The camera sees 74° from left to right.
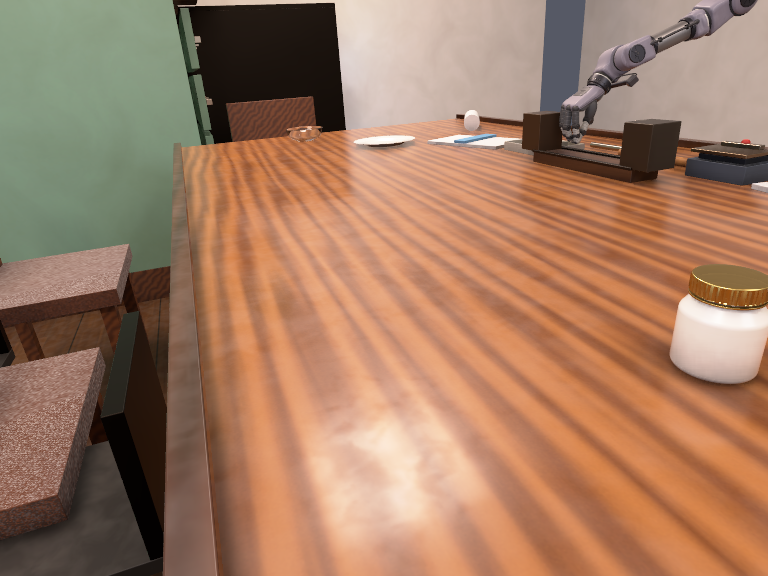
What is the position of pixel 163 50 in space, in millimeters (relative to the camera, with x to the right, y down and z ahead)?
(-1067, -1149, 2449)

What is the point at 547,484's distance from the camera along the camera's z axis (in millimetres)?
353

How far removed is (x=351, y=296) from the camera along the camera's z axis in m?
0.667

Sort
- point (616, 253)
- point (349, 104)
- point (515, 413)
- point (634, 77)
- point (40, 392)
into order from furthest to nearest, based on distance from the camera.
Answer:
point (349, 104) → point (634, 77) → point (40, 392) → point (616, 253) → point (515, 413)

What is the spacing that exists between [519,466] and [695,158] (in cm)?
108.3

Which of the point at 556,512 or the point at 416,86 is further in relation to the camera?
the point at 416,86

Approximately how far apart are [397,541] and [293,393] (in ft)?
0.624

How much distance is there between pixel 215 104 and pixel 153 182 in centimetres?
131.7

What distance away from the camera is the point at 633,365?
480 mm

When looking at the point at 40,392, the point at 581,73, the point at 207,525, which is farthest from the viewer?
the point at 581,73

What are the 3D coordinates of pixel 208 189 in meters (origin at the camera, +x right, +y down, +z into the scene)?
(-0.479, -0.269, 1.381)

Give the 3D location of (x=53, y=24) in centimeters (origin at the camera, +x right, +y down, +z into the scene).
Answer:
(-148.0, -118.0, 226.6)

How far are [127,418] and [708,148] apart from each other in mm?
1268

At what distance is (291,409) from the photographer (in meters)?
0.450

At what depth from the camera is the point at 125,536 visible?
850 mm

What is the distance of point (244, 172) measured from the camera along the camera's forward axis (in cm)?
159.3

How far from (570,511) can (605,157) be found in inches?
45.55

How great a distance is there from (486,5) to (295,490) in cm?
519.2

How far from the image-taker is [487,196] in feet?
3.658

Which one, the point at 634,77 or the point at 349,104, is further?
the point at 349,104

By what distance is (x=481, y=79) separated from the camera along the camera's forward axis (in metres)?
4.891

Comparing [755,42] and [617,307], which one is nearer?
[617,307]

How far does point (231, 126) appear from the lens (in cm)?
300.8
